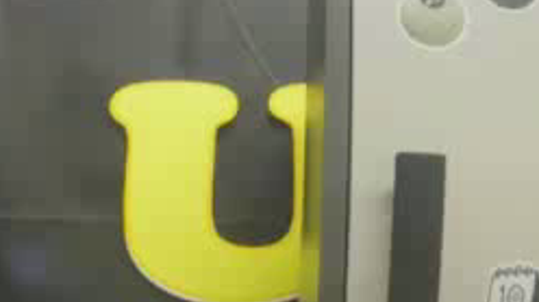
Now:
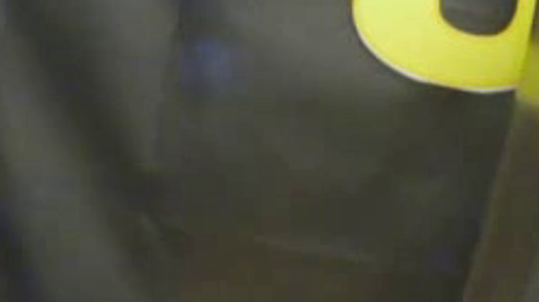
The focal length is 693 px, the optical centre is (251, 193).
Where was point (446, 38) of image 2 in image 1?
[224, 254]
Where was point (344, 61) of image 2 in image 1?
[126, 296]
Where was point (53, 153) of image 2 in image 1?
out of view
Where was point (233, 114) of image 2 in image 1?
out of view
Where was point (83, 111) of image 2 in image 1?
out of view
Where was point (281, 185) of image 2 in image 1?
out of view
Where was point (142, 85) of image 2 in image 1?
out of view
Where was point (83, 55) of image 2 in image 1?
out of view
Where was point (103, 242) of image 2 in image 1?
out of view
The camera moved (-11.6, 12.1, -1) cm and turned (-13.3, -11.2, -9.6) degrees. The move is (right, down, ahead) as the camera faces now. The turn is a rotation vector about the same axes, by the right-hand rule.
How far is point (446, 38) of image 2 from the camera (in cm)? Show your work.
Same point in image 1: (224, 254)
Lens distortion: too large to triangulate
Depth by eye: about 85.6 cm
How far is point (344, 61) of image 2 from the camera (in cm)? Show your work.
Same point in image 1: (126, 296)
Lens distortion: too large to triangulate
Depth by eye: about 89.0 cm
